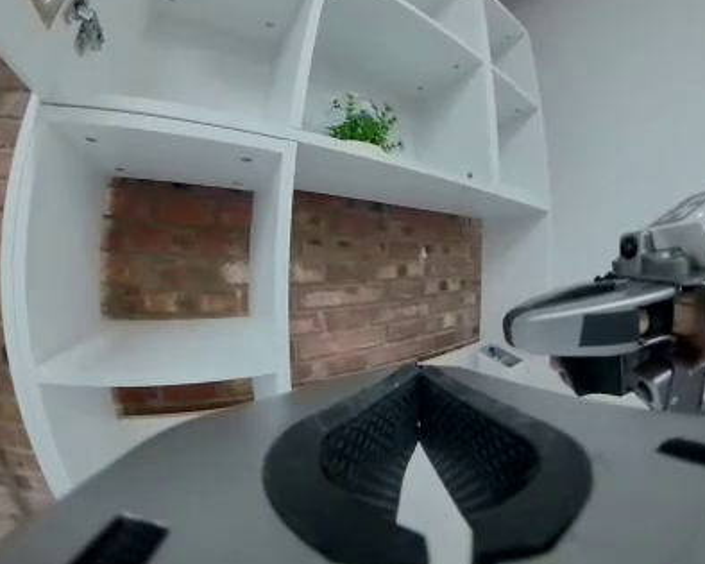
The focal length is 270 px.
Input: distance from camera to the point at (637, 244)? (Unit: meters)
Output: Somewhere near 0.13 meters.
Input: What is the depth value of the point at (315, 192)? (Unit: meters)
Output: That's 0.56 meters.
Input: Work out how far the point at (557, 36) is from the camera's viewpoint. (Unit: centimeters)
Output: Roughly 66 centimeters from the viewpoint.
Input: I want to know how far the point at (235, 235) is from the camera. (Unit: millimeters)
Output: 554 millimeters, roughly.
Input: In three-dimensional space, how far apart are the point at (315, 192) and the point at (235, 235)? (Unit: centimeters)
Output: About 19 centimeters apart.
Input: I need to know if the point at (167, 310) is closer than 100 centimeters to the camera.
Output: Yes
